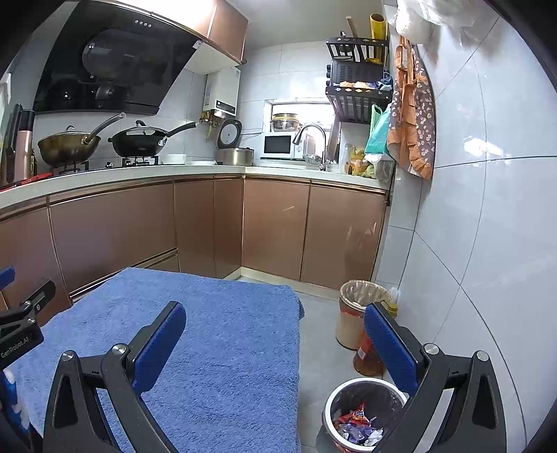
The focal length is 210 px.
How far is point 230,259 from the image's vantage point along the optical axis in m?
1.436

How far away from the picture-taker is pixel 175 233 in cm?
92.3

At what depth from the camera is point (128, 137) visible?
0.761m

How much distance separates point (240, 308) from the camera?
1.645 feet

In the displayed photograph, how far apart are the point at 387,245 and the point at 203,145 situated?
1625mm

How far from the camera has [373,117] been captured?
0.891m

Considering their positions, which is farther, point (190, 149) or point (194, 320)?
point (190, 149)

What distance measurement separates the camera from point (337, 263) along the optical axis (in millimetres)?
1290

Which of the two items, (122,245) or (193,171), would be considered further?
(193,171)

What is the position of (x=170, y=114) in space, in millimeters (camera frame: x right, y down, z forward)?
(-777, -953, 1243)

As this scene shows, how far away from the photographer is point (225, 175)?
1.189m

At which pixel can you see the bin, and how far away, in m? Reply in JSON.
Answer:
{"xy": [362, 383], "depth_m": 0.491}

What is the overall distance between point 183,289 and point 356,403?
2.135 ft

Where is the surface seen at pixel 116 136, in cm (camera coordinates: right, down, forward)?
(-78.2, -52.1, 74.3)

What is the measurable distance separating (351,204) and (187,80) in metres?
1.582

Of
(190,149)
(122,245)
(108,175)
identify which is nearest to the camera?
(108,175)

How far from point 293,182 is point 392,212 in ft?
1.999

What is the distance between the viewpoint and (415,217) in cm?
86.7
